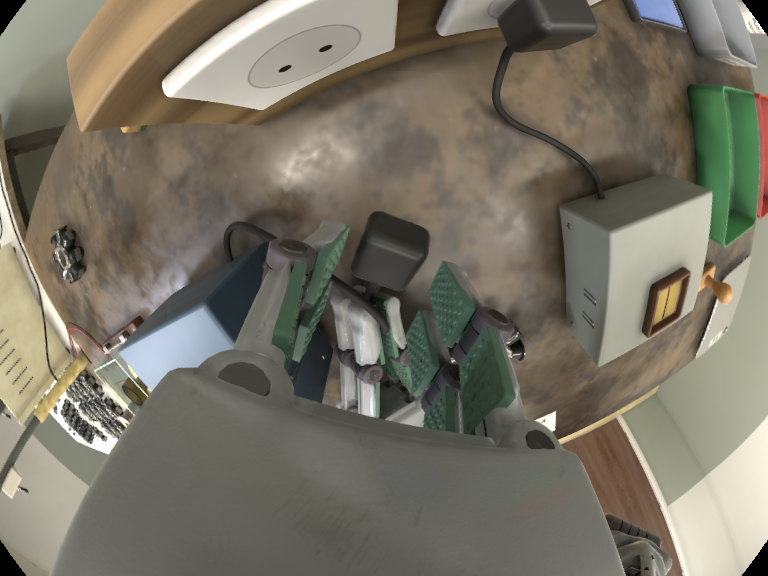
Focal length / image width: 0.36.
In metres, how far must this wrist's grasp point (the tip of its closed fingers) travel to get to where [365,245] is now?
0.030

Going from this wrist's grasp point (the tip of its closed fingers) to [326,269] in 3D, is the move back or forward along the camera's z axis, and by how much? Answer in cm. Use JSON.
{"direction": "back", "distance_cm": 3.5}

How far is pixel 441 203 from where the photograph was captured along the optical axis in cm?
21.2

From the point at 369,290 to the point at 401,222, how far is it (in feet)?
0.176

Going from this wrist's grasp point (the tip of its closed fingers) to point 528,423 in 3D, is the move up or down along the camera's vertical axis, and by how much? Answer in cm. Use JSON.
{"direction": "down", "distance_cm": 2.3}

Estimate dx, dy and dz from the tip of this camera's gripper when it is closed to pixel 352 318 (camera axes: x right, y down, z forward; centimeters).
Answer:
(-1.9, 1.4, 5.8)

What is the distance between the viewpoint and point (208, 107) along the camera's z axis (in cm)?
9.7

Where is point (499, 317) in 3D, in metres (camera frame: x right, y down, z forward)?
(0.042, 0.011, 0.094)

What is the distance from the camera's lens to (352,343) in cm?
21.0

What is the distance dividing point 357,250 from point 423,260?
3.5cm

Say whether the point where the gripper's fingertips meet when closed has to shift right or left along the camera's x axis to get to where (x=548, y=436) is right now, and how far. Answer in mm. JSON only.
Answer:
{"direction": "right", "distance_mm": 37}

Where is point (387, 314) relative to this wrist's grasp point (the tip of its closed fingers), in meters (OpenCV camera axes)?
(0.005, 0.011, 0.057)

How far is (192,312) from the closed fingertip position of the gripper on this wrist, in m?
0.110

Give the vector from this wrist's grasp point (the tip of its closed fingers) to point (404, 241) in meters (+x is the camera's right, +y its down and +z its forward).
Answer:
(0.012, -0.030, 0.007)

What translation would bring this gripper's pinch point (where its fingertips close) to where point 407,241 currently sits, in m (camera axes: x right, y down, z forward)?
(0.014, -0.030, 0.007)

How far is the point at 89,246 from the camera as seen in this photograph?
0.224 meters

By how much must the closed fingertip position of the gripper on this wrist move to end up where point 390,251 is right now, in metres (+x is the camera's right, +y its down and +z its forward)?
(0.005, -0.025, 0.008)

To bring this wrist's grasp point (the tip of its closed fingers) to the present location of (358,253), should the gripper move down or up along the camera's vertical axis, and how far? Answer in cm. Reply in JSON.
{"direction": "up", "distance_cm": 2.5}

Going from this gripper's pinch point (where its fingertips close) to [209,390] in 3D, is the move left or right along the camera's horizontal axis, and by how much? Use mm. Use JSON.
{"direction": "left", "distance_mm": 21}

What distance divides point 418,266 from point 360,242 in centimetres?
3.2
